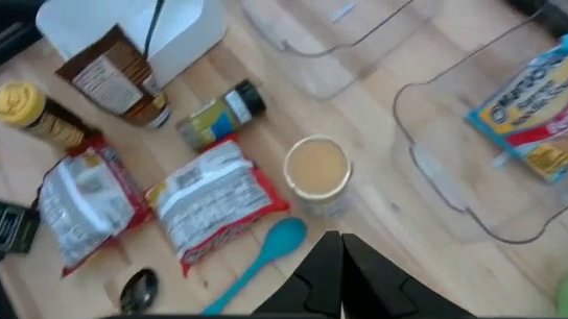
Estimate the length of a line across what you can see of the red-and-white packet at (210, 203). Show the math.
True span ≈ 12.5 cm
Edge pixels: (166, 233), (261, 170)
Apparent span = √((261 − 166)² + (233 − 170)²) = 114 px
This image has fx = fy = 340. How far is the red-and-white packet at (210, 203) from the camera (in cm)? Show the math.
Distance = focal length × true span ÷ apparent span = 340 × 12.5 ÷ 114 = 37.3 cm
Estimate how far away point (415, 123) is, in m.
0.41
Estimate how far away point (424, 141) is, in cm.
40.9
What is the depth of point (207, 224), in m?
0.36
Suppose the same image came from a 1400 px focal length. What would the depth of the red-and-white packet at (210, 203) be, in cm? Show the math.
Distance = focal length × true span ÷ apparent span = 1400 × 12.5 ÷ 114 = 153.5 cm
